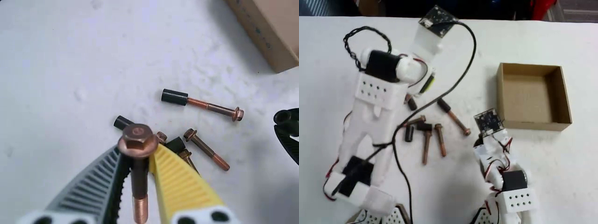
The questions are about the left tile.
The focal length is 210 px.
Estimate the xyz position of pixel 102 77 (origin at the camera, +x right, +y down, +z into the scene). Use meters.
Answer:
(-0.073, -0.055, 0.324)

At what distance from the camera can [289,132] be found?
9.48 inches

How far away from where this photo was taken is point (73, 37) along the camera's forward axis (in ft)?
1.11

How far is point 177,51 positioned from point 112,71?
4.01 inches

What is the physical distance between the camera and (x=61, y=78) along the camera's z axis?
1.098ft

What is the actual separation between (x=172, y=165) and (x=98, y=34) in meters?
0.29

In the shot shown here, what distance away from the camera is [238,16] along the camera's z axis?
284mm

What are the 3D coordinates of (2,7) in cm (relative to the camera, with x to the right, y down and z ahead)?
(-25.8, -18.6, 36.5)

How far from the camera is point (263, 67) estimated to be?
28.8 cm

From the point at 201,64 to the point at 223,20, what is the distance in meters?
0.07

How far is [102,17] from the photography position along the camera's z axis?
33.3 cm

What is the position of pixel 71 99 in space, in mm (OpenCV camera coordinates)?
(-123, -21, 329)

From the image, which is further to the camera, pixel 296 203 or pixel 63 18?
pixel 63 18

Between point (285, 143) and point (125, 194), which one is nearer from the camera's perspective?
point (285, 143)

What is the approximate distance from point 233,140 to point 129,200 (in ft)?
0.55

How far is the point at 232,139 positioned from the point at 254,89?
0.07 m

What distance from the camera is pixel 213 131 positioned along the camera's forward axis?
0.29 m

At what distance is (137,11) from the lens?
0.33 meters

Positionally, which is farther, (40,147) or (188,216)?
(40,147)

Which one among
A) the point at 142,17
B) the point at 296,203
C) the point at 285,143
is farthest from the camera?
the point at 142,17

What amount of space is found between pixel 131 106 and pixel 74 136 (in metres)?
0.10

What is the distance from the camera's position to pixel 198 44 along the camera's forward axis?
30.5cm

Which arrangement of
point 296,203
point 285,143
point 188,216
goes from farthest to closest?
point 296,203, point 285,143, point 188,216
